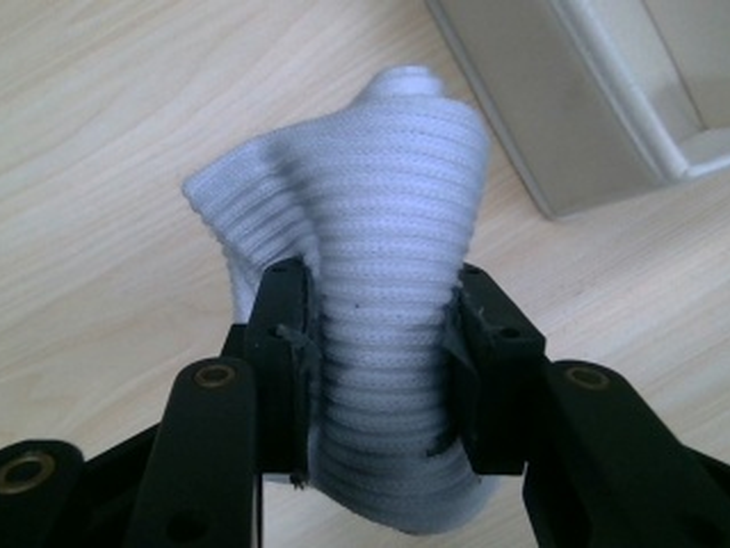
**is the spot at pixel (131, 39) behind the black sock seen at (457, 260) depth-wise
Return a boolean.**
Not in view.

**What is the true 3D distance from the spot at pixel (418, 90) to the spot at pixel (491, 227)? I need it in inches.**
7.7 inches.

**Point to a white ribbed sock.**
(382, 297)

